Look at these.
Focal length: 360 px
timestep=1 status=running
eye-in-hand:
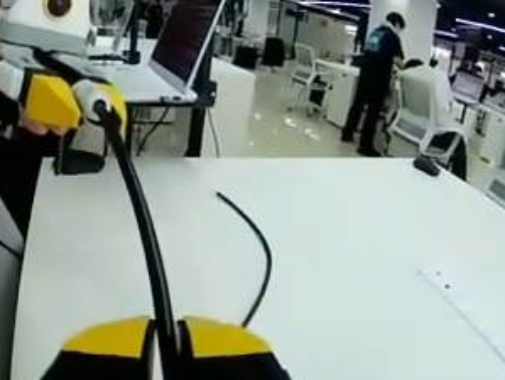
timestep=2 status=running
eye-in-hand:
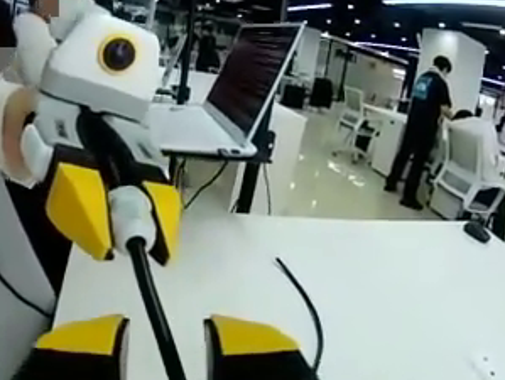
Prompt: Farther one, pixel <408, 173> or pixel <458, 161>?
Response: pixel <408, 173>

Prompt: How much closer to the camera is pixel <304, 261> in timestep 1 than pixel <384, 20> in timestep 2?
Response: 460.3 centimetres

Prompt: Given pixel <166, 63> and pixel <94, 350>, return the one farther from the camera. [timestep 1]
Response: pixel <166, 63>

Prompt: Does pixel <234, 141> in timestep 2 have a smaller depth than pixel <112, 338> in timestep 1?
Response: no

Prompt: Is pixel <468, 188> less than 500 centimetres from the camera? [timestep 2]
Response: yes

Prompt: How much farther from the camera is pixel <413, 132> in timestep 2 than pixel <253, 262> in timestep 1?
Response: 281.1 centimetres

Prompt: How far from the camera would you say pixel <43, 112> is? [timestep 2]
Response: 18.4 centimetres

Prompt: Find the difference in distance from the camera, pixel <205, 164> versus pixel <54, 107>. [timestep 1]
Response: 57.0 centimetres

